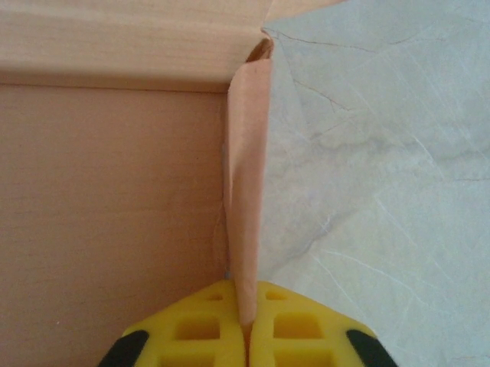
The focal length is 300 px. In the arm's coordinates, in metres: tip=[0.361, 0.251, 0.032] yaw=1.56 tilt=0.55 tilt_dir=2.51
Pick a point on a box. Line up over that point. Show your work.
Box: at (133, 141)
Going straight down, the gripper lands at: (232, 282)
Error right in the picture ≈ -0.033 m
Error up in the picture ≈ 0.049 m
Picture right, in the arm's axes = (cos(yaw), sin(yaw)) = (cos(1.56), sin(1.56)) = (0.011, 1.000)
Picture up, in the arm's axes = (-sin(yaw), cos(yaw)) = (-1.000, 0.011)
Move = error right * picture right + error up * picture up = -0.033 * (0.011, 1.000) + 0.049 * (-1.000, 0.011) = (-0.049, -0.032) m
Target = tip + move = (0.361, 0.251) + (-0.049, -0.032) = (0.312, 0.219) m
Length of the move = sqrt((-0.049)^2 + (-0.032)^2) = 0.059 m
Lined up to begin with (within 0.02 m)? 0.059 >= 0.02, so no
